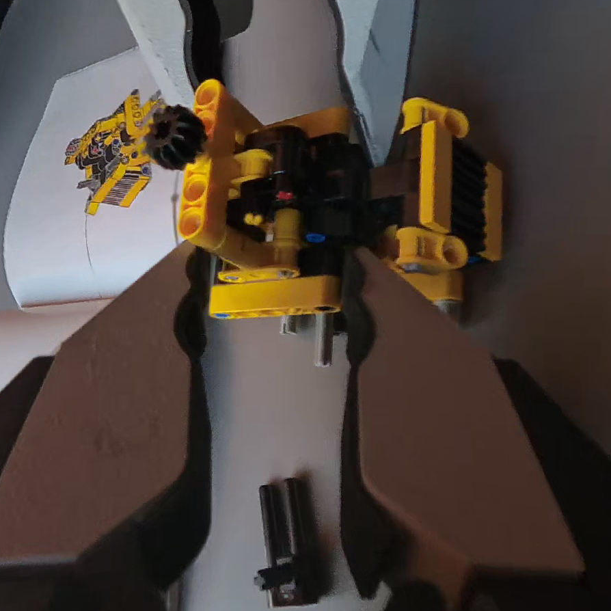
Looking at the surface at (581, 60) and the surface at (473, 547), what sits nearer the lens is the surface at (473, 547).
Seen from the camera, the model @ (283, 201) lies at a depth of 0.13 m.
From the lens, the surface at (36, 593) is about 0.06 m away.
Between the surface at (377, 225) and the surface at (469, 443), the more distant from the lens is the surface at (377, 225).
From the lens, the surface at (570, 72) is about 0.15 m away.
